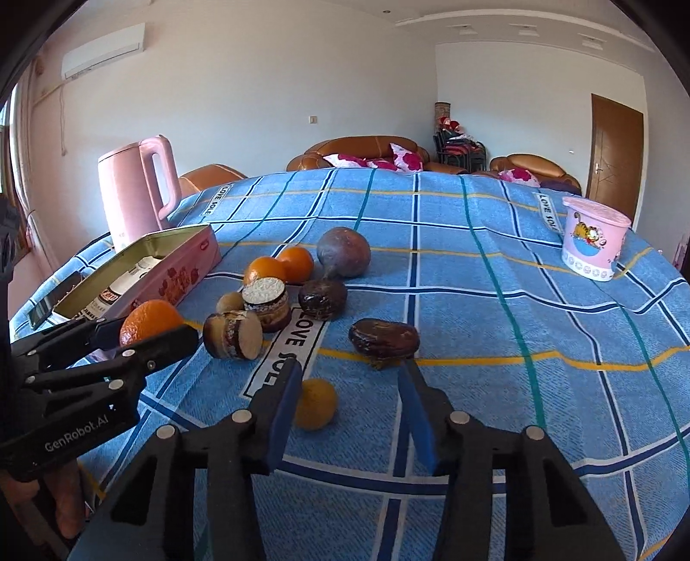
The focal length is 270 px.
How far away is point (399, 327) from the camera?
151 mm

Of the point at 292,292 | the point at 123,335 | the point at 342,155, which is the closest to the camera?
the point at 123,335

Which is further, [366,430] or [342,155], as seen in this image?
[342,155]

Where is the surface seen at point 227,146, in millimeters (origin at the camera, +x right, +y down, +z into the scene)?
(-1109, -1376, 1956)

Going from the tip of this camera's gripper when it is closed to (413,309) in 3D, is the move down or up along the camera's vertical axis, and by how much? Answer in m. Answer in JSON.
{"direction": "up", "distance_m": 0.027}

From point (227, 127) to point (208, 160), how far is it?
0.361 meters

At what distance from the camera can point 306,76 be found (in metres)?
2.060

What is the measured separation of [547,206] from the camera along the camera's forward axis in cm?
33.4

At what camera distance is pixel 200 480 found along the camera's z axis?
0.093 metres

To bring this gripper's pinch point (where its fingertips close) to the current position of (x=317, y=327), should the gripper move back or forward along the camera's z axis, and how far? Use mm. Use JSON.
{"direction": "forward", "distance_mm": 63}

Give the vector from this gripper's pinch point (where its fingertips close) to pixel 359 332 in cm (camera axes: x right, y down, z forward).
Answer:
(0.6, -1.6, 2.1)

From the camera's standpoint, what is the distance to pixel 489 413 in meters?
0.118

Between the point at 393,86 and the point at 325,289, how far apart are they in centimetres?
394.5

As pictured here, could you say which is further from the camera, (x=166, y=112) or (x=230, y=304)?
(x=166, y=112)

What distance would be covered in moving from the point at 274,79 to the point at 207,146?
96.6 cm

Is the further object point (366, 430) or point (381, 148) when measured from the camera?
point (381, 148)

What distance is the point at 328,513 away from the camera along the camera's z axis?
0.282 feet

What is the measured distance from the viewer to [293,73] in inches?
77.05

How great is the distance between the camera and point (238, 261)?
0.952 feet

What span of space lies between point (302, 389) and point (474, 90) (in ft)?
15.528

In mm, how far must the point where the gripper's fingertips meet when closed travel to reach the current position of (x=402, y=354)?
33

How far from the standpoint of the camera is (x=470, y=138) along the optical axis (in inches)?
125.82

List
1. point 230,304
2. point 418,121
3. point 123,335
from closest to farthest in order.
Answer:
point 123,335 → point 230,304 → point 418,121

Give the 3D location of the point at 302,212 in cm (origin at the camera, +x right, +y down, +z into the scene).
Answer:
(-7.1, -12.9, 39.0)

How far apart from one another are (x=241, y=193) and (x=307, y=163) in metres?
2.118

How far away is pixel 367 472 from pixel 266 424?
0.062 metres

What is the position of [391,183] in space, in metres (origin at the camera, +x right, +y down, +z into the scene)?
(0.071, -0.187, 0.405)
